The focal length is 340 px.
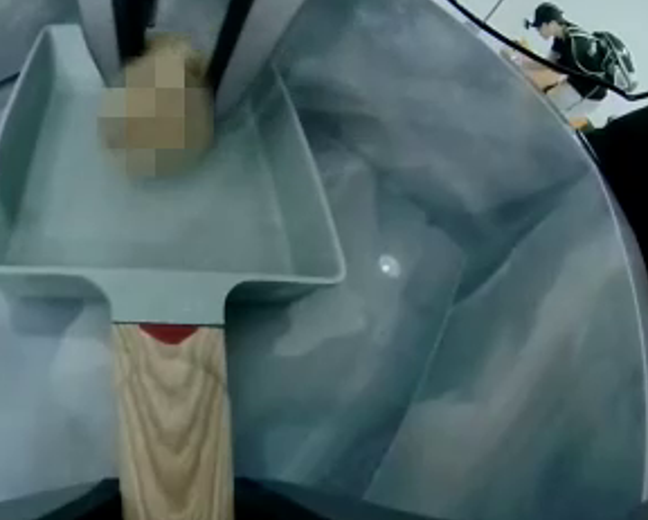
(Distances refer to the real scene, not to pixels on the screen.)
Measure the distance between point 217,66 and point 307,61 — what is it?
0.377 feet

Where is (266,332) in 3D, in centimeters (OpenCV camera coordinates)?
(-2.6, 3.5, 16.3)

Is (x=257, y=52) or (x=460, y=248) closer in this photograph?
(x=257, y=52)

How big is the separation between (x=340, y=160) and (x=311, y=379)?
170 millimetres

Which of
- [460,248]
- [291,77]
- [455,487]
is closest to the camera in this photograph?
[455,487]

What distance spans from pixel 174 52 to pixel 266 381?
170mm

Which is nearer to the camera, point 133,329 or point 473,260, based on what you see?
point 133,329

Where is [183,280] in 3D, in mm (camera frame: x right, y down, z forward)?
(-52, 7, 121)

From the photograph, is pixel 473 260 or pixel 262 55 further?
pixel 473 260

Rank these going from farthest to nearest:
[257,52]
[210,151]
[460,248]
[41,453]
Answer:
[460,248] > [210,151] > [257,52] > [41,453]

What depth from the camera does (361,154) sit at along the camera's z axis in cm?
27.9

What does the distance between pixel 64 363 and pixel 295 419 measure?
10.7 centimetres

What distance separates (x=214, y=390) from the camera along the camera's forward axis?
0.098m

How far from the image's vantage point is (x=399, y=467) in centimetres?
15.2

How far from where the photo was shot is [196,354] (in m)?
0.102

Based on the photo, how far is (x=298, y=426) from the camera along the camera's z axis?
0.147 meters

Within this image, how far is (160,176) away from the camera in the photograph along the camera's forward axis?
178 mm

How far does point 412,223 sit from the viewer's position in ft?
0.899

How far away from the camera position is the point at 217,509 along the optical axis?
76mm

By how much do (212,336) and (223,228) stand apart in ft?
0.274

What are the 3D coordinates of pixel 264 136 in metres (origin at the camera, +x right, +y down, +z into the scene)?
(-0.036, -0.084, 0.231)

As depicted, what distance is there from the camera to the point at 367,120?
26.2 centimetres

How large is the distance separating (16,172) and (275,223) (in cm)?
14.5
